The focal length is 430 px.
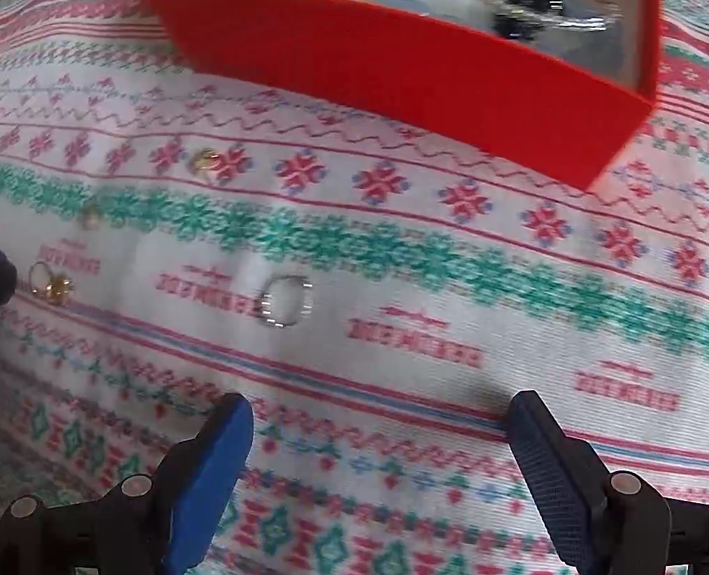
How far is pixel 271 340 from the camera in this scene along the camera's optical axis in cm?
13.4

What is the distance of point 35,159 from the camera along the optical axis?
16.2cm

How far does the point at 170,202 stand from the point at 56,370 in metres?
0.081

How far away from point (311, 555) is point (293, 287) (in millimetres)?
84

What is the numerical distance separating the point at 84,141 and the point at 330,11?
13.3 cm

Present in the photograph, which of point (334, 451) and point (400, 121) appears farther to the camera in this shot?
point (400, 121)

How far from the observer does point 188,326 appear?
0.454 ft

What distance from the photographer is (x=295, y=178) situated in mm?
148

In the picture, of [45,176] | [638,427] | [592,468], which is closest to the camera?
[592,468]

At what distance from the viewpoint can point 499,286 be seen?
12.9 centimetres

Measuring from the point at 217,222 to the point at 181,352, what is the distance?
0.047 metres

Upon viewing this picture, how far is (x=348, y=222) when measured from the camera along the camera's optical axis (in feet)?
0.463

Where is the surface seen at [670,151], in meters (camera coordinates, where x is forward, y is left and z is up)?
(0.133, -0.127, 0.056)

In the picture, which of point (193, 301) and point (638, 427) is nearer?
point (638, 427)

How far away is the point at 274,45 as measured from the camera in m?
0.133

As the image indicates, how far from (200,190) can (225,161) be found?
15 mm

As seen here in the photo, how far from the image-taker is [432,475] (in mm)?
114

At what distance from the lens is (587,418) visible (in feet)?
0.374

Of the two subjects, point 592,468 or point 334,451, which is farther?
point 334,451

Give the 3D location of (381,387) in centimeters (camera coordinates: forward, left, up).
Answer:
(12.4, -0.8, -3.0)

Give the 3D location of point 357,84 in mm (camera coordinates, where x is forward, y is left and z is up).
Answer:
(140, 0, 72)

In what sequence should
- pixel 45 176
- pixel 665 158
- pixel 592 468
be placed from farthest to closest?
pixel 45 176
pixel 665 158
pixel 592 468
